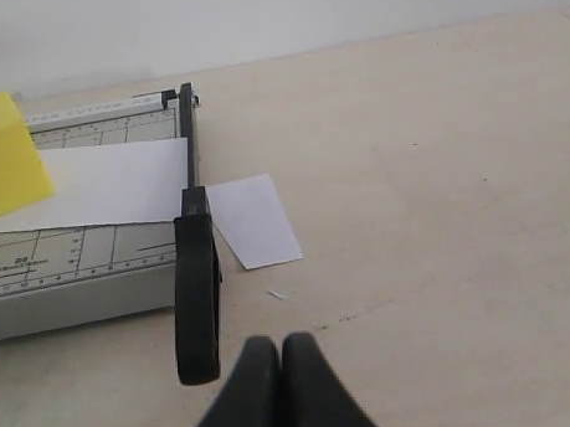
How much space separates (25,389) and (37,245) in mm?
90

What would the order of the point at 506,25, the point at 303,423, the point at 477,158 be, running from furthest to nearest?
the point at 506,25 > the point at 477,158 > the point at 303,423

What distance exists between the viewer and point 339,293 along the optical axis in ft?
1.20

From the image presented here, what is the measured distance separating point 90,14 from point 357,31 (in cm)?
27.5

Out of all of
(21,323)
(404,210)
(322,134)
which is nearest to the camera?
(21,323)

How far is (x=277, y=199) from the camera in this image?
17.79 inches

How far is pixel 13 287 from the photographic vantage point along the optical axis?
1.161 ft

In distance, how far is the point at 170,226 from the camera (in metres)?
0.38

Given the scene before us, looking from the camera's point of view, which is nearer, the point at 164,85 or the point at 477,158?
the point at 477,158

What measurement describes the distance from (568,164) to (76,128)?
1.252 feet

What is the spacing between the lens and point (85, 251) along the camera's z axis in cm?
37.3

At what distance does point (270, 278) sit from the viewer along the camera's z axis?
384 millimetres

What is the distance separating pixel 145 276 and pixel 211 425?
27.7 cm

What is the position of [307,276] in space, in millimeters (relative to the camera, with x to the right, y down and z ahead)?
(14, 39, 382)

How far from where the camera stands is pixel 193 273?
0.972 ft

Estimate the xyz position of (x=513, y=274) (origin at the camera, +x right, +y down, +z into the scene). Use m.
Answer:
(0.133, 0.036, 0.360)

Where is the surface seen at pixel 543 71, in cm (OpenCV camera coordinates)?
(23.0, -12.7, 55.3)

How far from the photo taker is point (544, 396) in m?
0.29

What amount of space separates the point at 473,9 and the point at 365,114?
0.22m

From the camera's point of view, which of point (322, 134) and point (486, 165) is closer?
point (486, 165)

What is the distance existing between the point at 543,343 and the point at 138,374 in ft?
0.71

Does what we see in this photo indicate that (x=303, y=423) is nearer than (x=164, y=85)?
Yes

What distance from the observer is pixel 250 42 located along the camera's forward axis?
64.9cm
